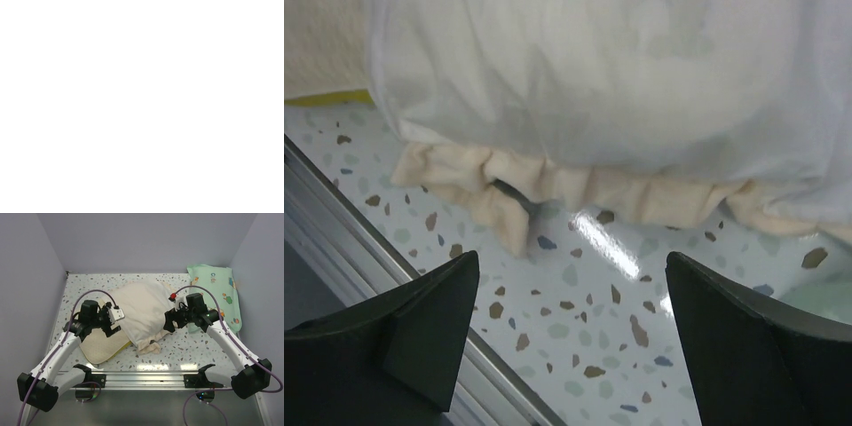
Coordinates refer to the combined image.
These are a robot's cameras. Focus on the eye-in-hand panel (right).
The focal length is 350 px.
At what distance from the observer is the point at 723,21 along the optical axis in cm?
17.5

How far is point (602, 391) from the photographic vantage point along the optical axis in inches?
12.92

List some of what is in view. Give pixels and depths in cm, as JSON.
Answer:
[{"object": "ruffle", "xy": [551, 190], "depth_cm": 29.0}, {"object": "pillowcase", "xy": [621, 80], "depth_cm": 19.4}, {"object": "rail", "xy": [346, 257], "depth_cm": 38.6}]

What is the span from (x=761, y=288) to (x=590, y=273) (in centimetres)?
14.2

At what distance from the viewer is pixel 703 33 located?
0.18 metres

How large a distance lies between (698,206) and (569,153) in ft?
0.33

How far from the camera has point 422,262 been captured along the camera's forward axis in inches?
14.30

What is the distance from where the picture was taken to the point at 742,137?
7.87 inches

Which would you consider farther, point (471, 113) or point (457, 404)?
point (457, 404)

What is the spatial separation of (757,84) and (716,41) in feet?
0.10

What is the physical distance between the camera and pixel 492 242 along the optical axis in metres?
0.34

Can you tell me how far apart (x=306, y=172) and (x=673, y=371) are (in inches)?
17.36

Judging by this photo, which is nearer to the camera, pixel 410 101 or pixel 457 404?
pixel 410 101

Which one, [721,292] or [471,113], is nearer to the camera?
[721,292]

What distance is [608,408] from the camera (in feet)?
1.08

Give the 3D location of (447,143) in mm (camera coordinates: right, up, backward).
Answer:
(-100, 59, -273)

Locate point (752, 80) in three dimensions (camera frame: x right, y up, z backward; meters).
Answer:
(0.094, 0.073, -0.183)

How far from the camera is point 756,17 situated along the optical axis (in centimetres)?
17.4
